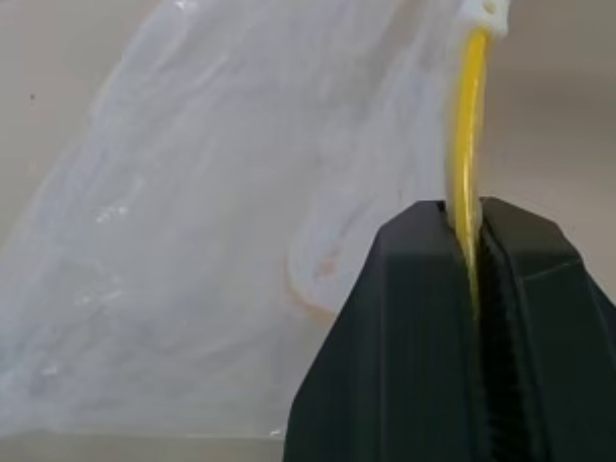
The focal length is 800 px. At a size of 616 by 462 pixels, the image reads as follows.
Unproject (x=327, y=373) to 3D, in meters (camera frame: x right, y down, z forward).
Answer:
(0.002, 0.012, 0.071)

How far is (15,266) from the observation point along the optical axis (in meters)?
0.21

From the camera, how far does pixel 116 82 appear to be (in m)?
0.26

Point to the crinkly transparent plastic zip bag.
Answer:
(240, 179)

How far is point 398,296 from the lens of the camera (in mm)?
74

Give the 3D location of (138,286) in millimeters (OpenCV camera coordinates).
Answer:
(-39, 13, 194)

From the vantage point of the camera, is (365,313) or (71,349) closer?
(365,313)

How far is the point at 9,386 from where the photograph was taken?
0.19m

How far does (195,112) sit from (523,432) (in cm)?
18.2

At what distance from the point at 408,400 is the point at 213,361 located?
112 millimetres

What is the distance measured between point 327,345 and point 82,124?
0.19 meters

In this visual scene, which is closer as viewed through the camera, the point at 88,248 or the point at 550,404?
the point at 550,404

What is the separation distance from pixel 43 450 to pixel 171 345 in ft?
0.11

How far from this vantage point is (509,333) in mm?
70

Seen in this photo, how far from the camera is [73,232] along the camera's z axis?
0.21 m

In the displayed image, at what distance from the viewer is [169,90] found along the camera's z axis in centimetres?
24.3

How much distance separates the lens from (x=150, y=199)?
0.21 m
